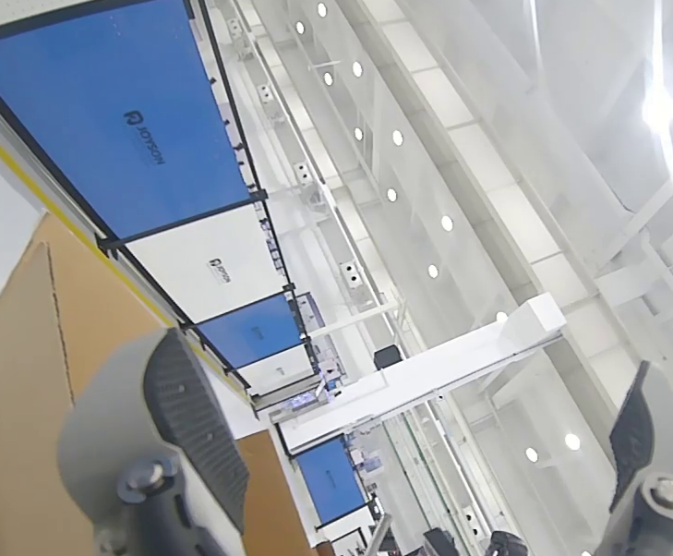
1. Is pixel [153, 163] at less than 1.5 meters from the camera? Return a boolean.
False
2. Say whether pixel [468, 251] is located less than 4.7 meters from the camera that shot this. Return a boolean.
False
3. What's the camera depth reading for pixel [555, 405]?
6.39 meters.
